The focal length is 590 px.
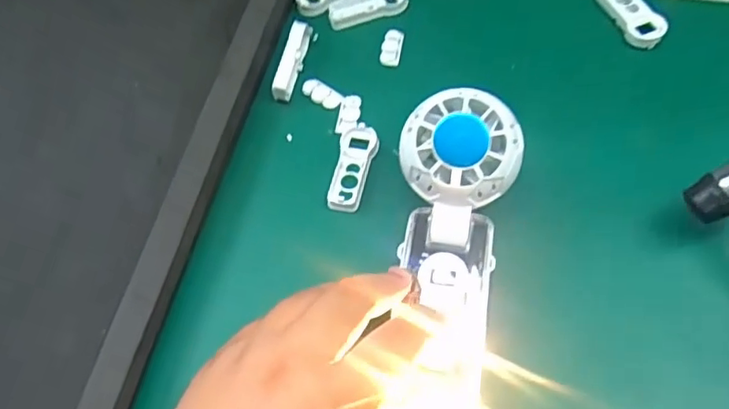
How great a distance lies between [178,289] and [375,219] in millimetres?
121

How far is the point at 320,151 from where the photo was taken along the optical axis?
1.227 feet

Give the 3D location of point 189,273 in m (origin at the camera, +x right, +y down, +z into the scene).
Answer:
(-0.102, 0.040, 0.346)

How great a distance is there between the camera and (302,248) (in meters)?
0.350

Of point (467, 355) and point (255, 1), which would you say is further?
point (255, 1)

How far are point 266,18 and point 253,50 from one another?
29 millimetres

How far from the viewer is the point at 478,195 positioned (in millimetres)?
307

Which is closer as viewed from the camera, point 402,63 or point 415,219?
point 415,219

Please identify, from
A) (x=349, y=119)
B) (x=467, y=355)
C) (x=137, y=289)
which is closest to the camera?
(x=467, y=355)

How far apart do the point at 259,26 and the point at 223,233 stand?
0.144 metres

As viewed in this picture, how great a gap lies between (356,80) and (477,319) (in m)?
0.186

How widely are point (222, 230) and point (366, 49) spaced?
0.160 meters

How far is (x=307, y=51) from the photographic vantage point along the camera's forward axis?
0.413 meters

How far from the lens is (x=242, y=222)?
0.358 metres

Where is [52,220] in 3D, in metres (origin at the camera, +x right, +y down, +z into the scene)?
(-0.197, 0.010, 0.374)

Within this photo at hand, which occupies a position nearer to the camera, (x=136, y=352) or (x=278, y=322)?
(x=278, y=322)

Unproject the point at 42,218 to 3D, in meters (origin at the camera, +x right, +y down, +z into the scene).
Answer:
(-0.203, 0.009, 0.375)

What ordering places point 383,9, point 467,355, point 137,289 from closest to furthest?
point 467,355, point 137,289, point 383,9

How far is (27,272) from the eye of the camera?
36.5cm

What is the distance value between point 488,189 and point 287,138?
0.464ft

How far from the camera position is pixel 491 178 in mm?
303

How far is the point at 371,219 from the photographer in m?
0.352

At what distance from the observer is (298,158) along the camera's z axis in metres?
0.375
